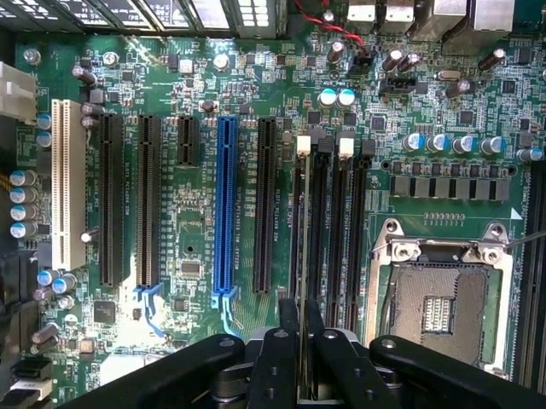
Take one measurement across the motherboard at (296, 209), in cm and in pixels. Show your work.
Actual size ~ 26.8 cm
Edge pixels: (16, 219), (528, 201)
Apparent size = sqrt((528 - 16)**2 + (219 - 201)**2) = 512 px
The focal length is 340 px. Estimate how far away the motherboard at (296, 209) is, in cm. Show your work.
Distance = focal length * actual size / apparent size = 340 * 26.8 / 512 = 17.8 cm
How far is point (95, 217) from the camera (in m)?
0.18
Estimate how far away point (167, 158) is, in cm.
17.8
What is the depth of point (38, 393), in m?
0.18
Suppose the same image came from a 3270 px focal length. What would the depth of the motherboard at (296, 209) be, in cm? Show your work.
Distance = focal length * actual size / apparent size = 3270 * 26.8 / 512 = 171.2 cm
